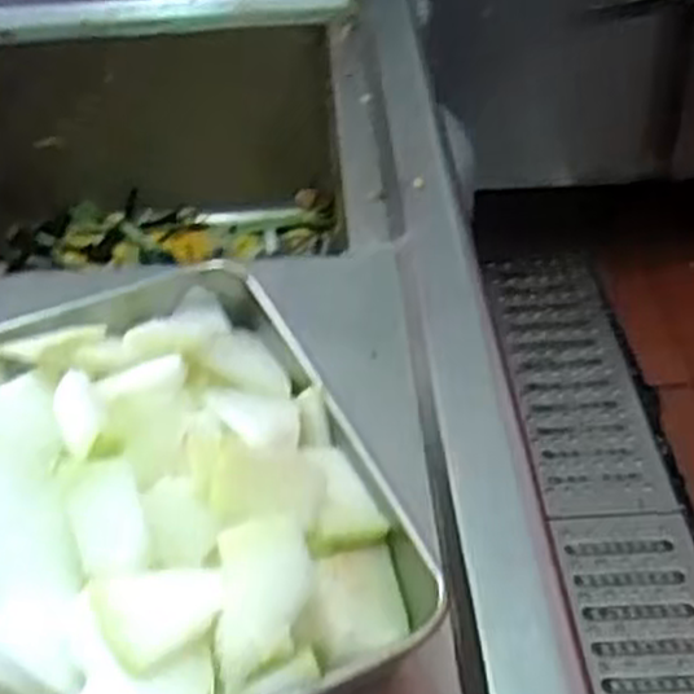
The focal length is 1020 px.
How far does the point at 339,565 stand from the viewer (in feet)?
1.471

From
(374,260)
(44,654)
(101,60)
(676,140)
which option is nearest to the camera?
(44,654)

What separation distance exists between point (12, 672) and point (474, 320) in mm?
341

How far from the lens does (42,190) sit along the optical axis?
1.025 meters

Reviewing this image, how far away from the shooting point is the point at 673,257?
190.4 centimetres

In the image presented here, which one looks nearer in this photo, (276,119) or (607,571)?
(276,119)

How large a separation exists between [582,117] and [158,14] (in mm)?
937

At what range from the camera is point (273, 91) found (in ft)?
3.183

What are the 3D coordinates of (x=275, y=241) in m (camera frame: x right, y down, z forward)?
(-0.074, -0.109, 1.032)

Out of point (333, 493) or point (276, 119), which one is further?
point (276, 119)

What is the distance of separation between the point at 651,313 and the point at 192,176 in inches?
39.72

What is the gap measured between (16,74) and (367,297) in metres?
0.460

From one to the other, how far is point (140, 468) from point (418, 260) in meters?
0.278

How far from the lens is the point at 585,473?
61.34 inches

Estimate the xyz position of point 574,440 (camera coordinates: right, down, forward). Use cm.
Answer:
(34.2, 13.8, 160.1)

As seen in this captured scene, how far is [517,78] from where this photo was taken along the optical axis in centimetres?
155.1

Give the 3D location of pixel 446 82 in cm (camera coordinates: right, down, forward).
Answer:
(15.1, -40.5, 153.1)

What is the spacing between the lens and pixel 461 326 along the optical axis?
632 millimetres

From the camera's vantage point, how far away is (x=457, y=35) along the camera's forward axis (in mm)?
1469

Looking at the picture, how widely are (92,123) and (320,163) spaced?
243 millimetres

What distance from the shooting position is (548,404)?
5.445ft

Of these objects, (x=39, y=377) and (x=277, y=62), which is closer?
(x=39, y=377)

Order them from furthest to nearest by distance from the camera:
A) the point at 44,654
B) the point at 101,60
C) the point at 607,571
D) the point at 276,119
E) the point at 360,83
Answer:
the point at 607,571 → the point at 276,119 → the point at 101,60 → the point at 360,83 → the point at 44,654
